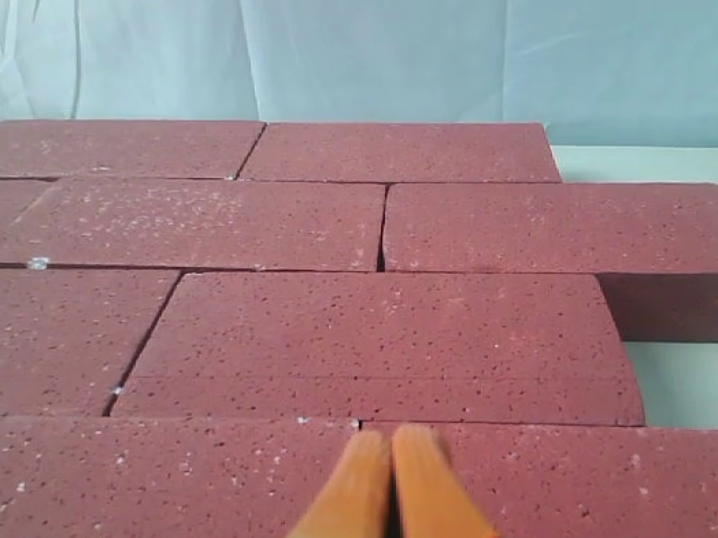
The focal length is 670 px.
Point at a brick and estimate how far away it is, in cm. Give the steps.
Position in the image: (374, 344)
Edges: (148, 342), (623, 351)
Span in pixels = sqrt((623 - 148)**2 + (351 - 342)**2) = 475 px
True span ~ 23.5 cm
Distance from the camera = focal length * true span / span in pixels = 670 * 23.5 / 475 = 33.1 cm
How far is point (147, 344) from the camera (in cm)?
33.9
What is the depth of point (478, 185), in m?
0.480
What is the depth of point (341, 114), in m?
0.687
